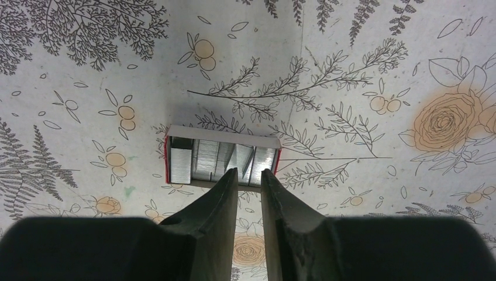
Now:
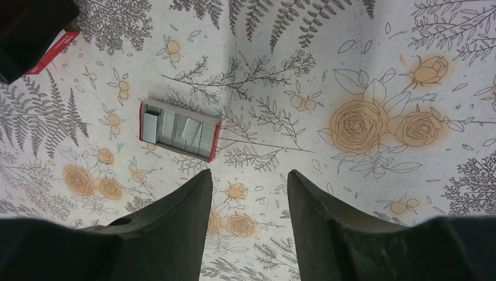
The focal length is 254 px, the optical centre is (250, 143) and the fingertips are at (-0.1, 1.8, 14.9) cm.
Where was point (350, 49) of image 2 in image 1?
[454, 31]
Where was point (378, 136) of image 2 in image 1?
[466, 129]
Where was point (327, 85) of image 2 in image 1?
[418, 79]
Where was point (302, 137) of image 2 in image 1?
[380, 144]
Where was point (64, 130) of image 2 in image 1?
[34, 184]
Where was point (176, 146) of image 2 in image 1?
[218, 180]
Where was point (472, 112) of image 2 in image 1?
out of view
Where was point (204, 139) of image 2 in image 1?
[257, 166]
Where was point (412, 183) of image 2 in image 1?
[492, 172]
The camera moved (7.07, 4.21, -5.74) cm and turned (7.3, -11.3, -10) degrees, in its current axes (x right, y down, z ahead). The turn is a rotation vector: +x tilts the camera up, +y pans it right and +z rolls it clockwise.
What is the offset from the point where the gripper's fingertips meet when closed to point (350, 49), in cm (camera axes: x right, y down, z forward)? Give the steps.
Match in image 1: (454, 31)
Lens distortion: small
Corrected for the turn = (454, 31) rotated by (-7.3, 11.3, 10) degrees = (559, 96)
Shift in x = 559 − 350 = 209 px
Pixels from centre = 559 − 250 = 309 px
Depth = (focal length × move right − pixels from centre × move ahead) / shift = (254 × 7.07 − 309 × (-5.74)) / 209 = (1795.78 − (-1773.66)) / 209 = 3569.44 / 209 = 17.1 cm
Right of the camera = (x − centre x) × depth / focal length = (350 − 250) × 17.1 / 254 = 6.7 cm
Down from the camera = (y − centre y) × depth / focal length = (49 − 143) × 17.1 / 254 = -6.3 cm
From the fingertips = (right, down, depth) − fingertips = (6.7, -6.3, 17.1) − (-0.1, 1.8, 14.9) = (6.8, -8.1, 2.2) cm
Would closing now pinch that exact spot? no
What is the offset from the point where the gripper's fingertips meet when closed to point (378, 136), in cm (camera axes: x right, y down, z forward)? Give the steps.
Match in image 1: (466, 129)
Lens distortion: small
Corrected for the turn = (466, 129) rotated by (-7.3, 11.3, 10) degrees = (571, 214)
Shift in x = 571 − 378 = 193 px
Pixels from centre = 571 − 250 = 321 px
Depth = (focal length × move right − pixels from centre × move ahead) / shift = (254 × 7.07 − 321 × (-5.74)) / 193 = (1795.78 − (-1842.54)) / 193 = 3638.32 / 193 = 18.9 cm
Right of the camera = (x − centre x) × depth / focal length = (378 − 250) × 18.9 / 254 = 9.5 cm
Down from the camera = (y − centre y) × depth / focal length = (136 − 143) × 18.9 / 254 = -0.5 cm
From the fingertips = (right, down, depth) − fingertips = (9.5, -0.5, 18.9) − (-0.1, 1.8, 14.9) = (9.6, -2.3, 4.0) cm
Would closing now pinch that exact spot? no
